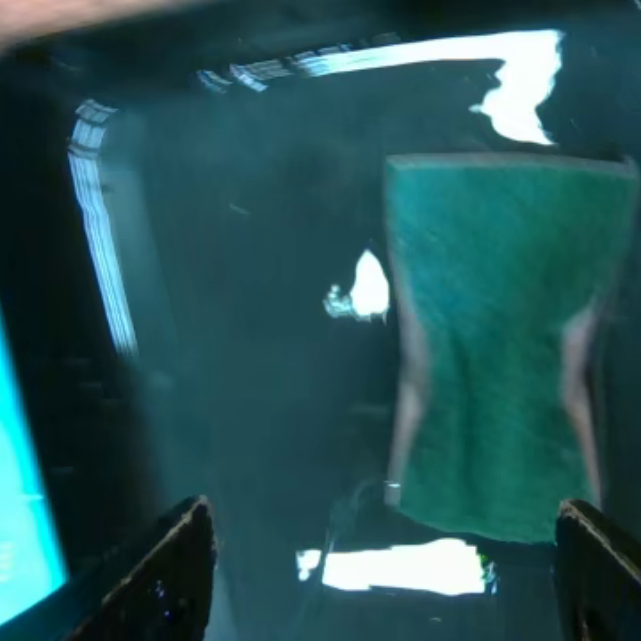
Could you estimate how far the green sponge is from the fingertips of the gripper?
=> 0.078m in a straight line.
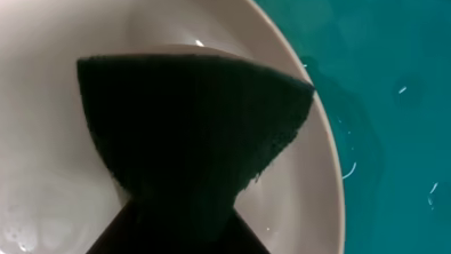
Could you estimate how far the turquoise tray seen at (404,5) is from the fingertips of the gripper?
=> 0.106m in a straight line.
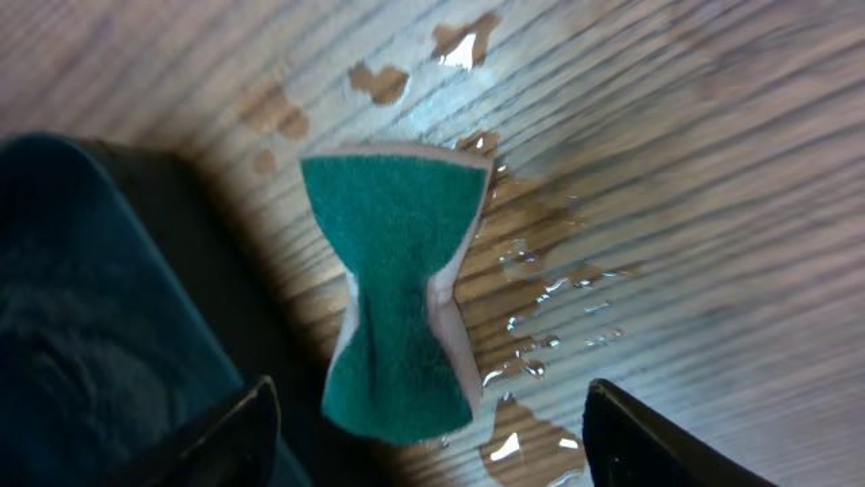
Could you estimate how far the sponge is from the fingertips of the gripper?
=> 0.056m in a straight line.
